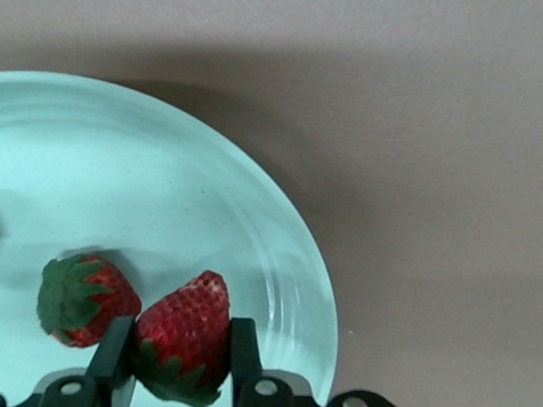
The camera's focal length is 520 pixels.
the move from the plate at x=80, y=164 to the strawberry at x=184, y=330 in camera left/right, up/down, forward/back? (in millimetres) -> Right: 39 mm, then down: 45 mm, then back: 41 mm
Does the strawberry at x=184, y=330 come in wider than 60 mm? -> No
